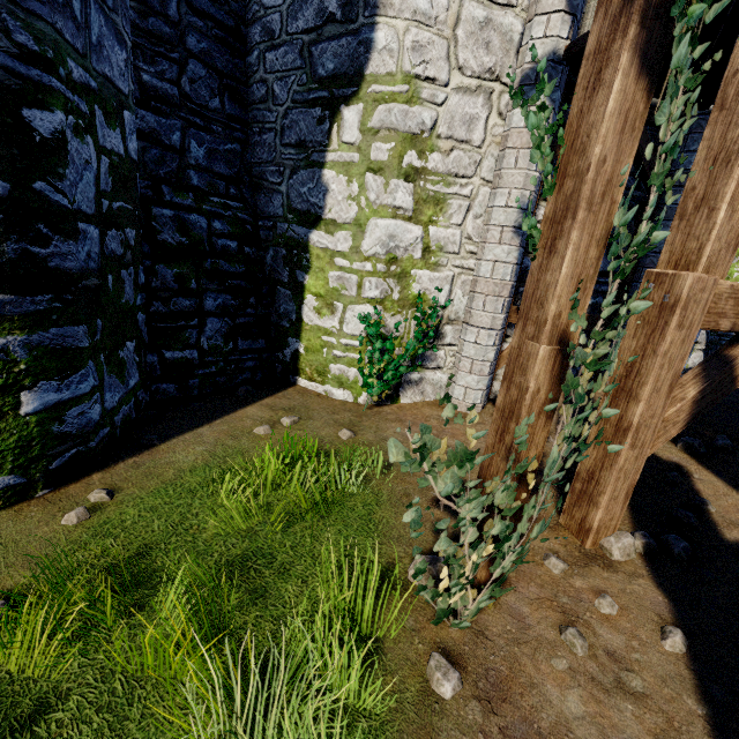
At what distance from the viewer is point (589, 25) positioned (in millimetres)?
4969

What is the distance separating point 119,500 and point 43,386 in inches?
47.1

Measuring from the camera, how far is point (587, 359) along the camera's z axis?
2.25 meters

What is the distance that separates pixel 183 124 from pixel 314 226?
2414 mm

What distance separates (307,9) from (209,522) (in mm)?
6762

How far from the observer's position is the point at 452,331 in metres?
6.18

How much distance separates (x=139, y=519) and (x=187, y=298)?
342 cm

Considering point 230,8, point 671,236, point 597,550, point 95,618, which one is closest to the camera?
point 95,618

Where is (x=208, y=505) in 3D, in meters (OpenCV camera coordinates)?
(-1.52, 1.28, 3.50)

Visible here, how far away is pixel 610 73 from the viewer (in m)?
1.95

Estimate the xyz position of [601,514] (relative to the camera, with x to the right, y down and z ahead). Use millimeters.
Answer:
(2112, 1322, 3371)

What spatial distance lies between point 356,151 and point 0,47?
12.2 ft

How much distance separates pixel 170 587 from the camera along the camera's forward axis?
8.72ft

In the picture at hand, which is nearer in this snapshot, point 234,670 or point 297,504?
point 234,670

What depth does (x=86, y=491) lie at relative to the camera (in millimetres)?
3459

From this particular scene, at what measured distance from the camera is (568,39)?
457 centimetres

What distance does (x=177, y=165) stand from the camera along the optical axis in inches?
215

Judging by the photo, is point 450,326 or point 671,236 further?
point 450,326

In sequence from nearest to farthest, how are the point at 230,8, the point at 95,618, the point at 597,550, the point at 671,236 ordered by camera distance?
the point at 95,618 < the point at 671,236 < the point at 597,550 < the point at 230,8

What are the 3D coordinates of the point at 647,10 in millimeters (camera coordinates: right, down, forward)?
(1375, -1775, 1829)

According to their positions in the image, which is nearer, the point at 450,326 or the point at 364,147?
the point at 364,147

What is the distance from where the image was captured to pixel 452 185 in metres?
5.41

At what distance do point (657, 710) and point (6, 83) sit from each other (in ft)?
19.4
